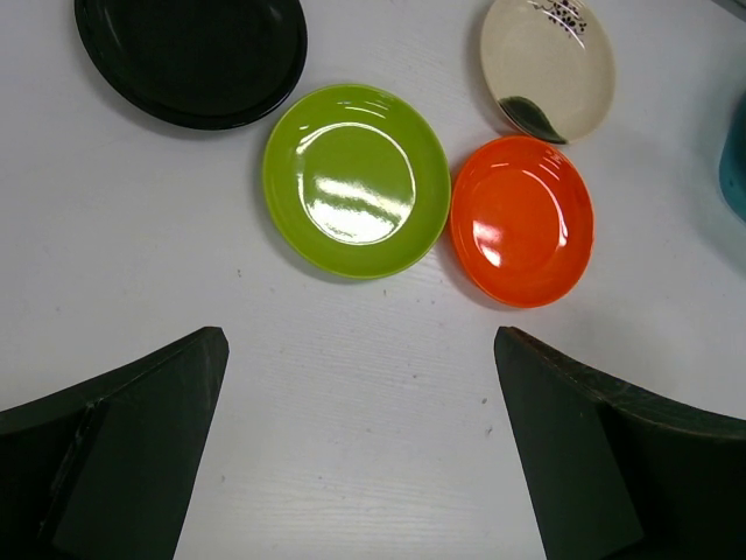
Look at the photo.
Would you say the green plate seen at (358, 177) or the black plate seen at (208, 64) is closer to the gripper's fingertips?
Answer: the green plate
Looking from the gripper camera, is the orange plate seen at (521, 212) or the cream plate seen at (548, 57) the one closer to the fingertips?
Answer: the orange plate
